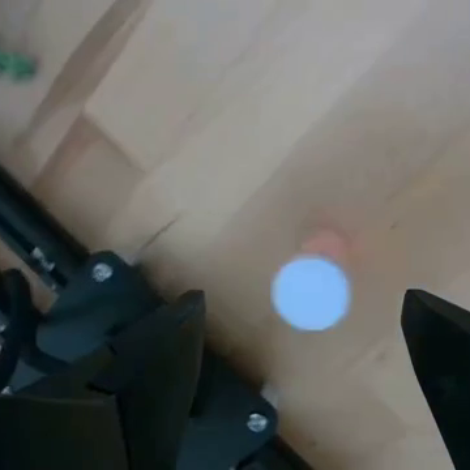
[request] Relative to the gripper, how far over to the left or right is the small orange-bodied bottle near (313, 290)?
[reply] 0.7 cm to the right.
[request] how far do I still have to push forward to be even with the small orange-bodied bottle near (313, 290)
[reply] 3.6 cm.
